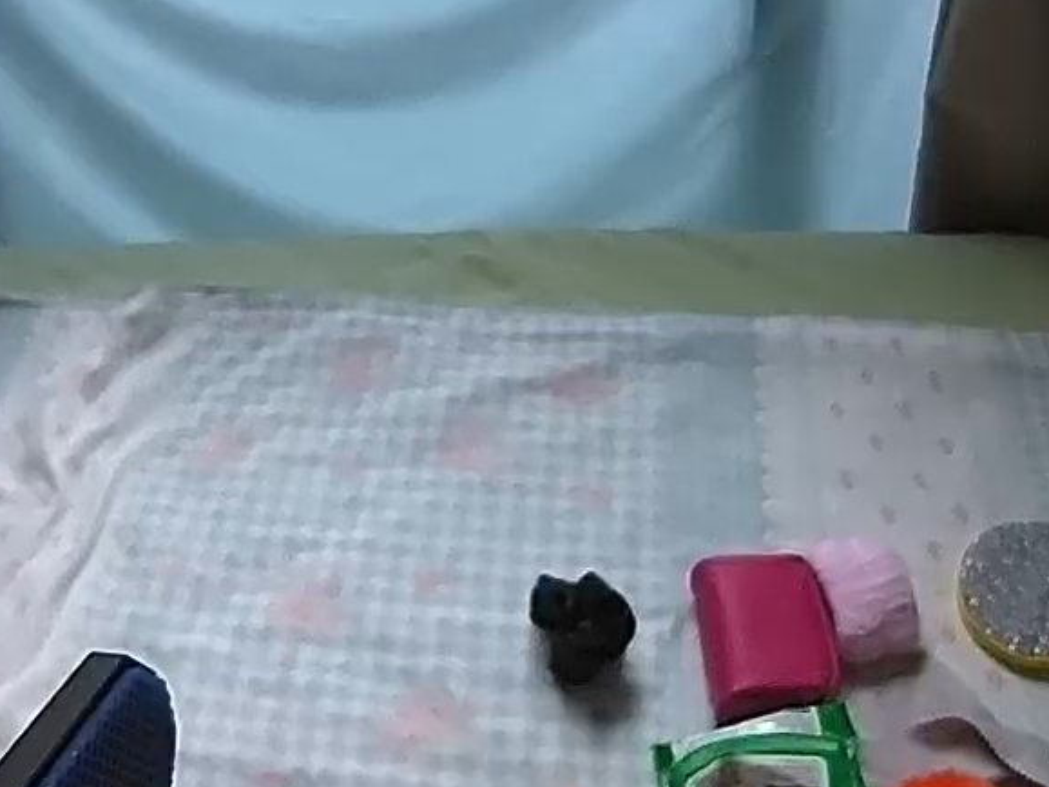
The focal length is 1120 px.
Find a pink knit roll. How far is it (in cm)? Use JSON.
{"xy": [863, 579], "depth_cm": 61.9}
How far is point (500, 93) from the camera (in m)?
1.09
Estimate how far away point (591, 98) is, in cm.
109.4
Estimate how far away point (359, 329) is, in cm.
82.8
